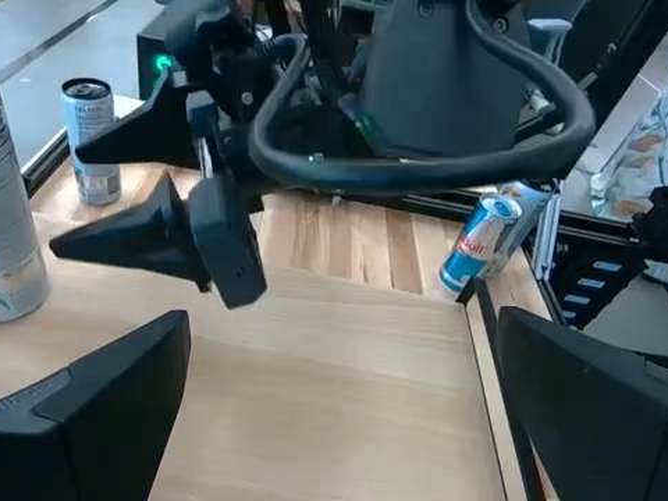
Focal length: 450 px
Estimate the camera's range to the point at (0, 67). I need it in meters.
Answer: 2.475 m.
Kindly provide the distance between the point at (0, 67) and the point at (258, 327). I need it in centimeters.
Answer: 307.0 cm.
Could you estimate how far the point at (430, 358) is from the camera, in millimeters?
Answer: 348 mm.
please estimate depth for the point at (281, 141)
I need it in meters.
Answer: 0.230 m.
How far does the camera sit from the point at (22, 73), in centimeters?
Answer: 249.1 cm.
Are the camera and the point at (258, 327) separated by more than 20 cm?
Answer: Yes.
